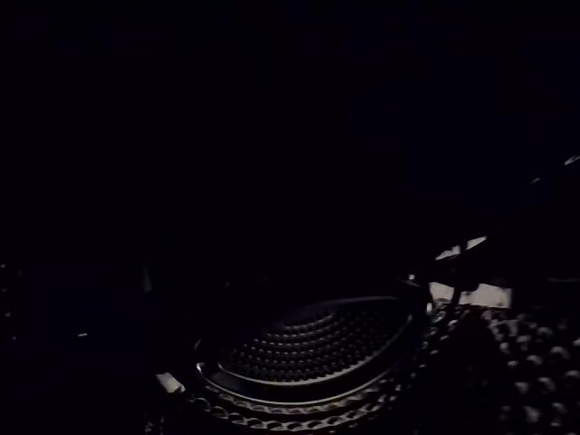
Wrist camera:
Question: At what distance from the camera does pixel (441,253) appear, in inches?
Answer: 6.3 inches

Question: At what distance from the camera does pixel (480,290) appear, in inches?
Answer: 5.4 inches

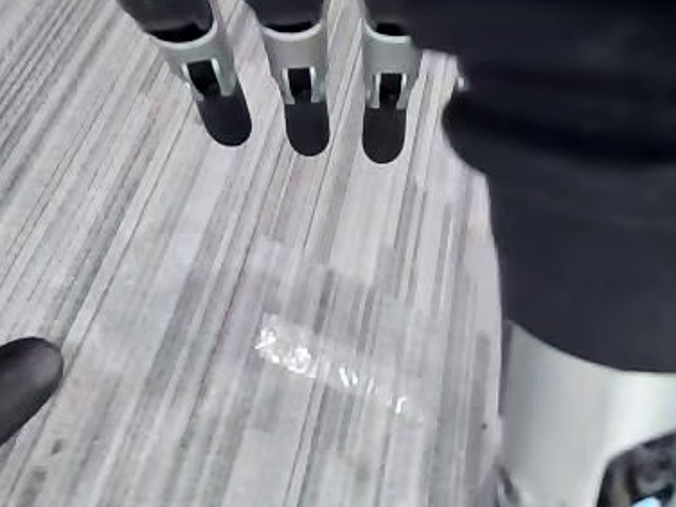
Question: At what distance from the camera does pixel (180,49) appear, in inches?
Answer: 6.1 inches

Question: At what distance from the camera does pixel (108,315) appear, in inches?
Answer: 22.1 inches

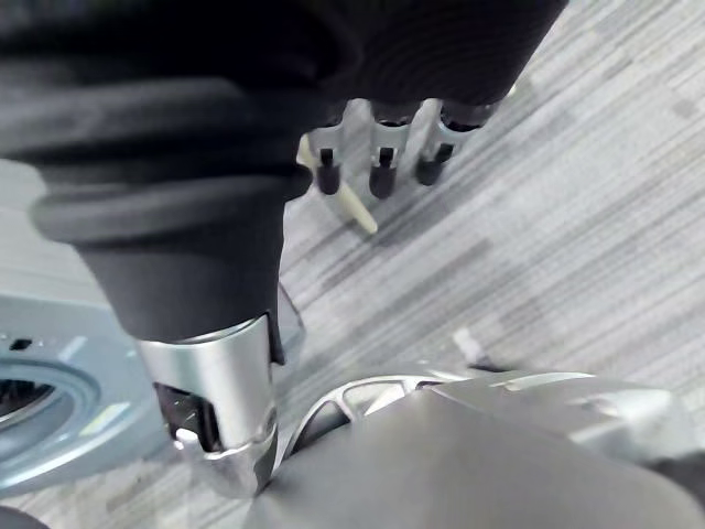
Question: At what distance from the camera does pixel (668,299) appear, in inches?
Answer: 16.8 inches

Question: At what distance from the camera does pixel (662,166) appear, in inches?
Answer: 17.9 inches

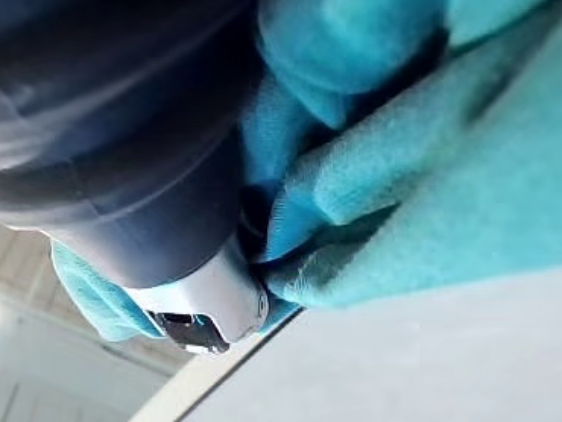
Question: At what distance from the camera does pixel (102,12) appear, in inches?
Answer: 2.5 inches

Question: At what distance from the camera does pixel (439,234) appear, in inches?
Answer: 3.6 inches

